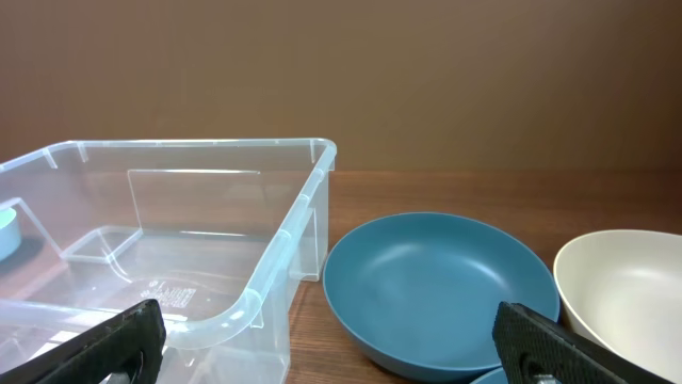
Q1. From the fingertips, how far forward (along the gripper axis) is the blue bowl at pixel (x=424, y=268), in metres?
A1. 0.248 metres

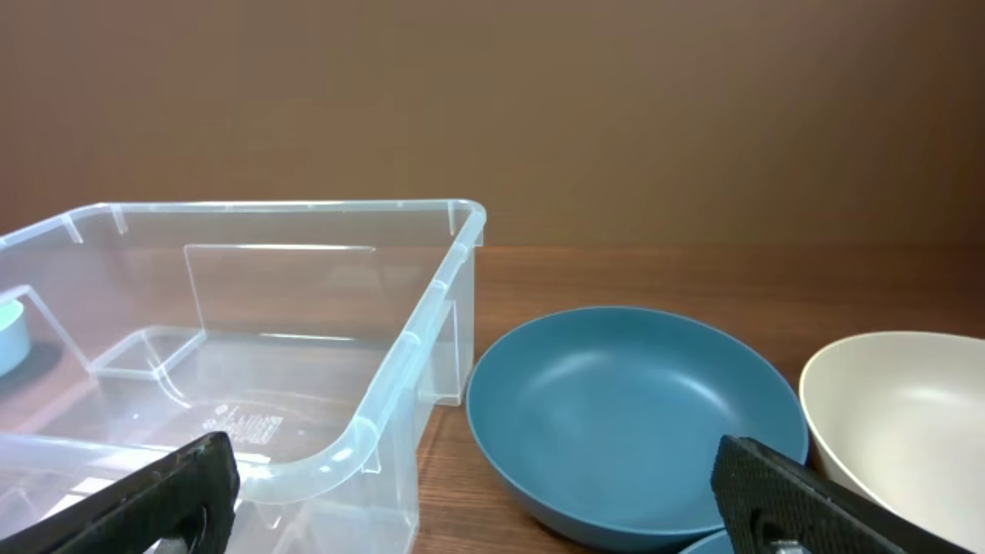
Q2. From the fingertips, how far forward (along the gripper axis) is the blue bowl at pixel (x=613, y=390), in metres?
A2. 0.244 metres

